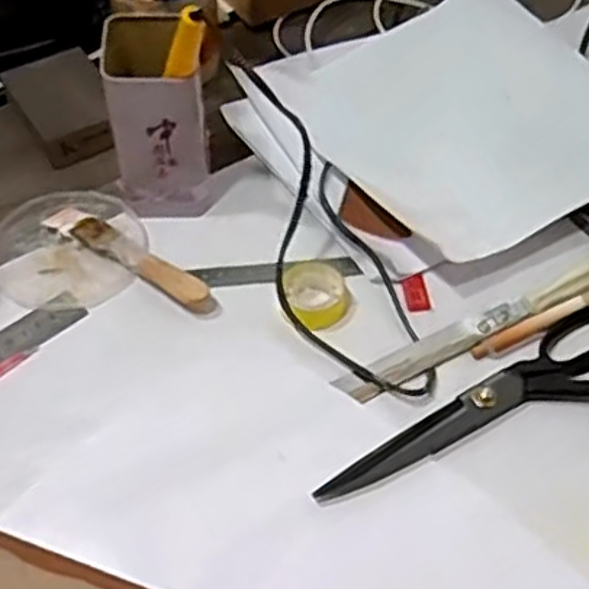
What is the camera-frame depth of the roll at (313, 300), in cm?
53.1
